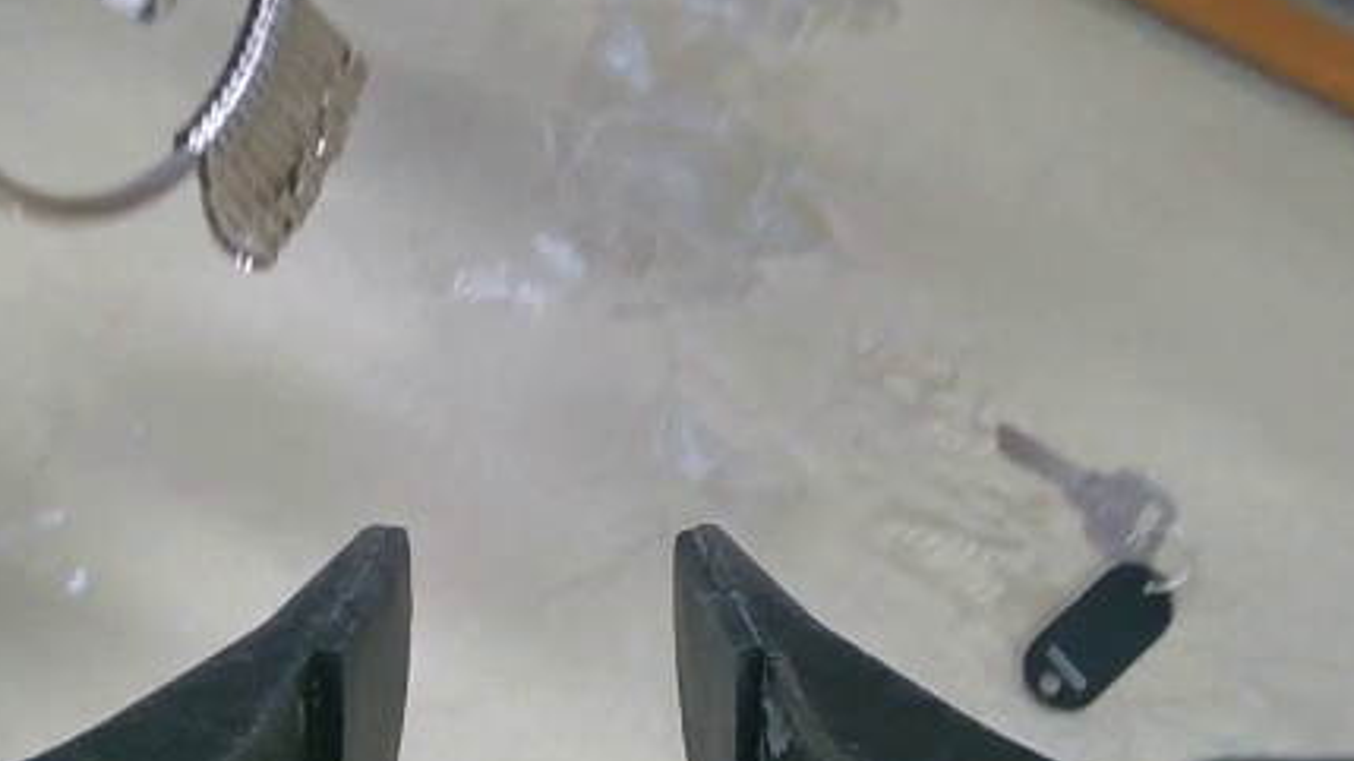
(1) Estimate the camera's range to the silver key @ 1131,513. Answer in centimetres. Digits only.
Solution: 34.6
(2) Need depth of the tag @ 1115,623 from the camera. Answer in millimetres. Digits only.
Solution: 333
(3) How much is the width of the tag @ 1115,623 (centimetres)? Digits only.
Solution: 2.1
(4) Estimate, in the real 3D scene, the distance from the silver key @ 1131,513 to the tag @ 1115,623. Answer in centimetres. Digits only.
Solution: 3.3
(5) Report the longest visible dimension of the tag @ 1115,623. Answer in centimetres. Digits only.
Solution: 4.7
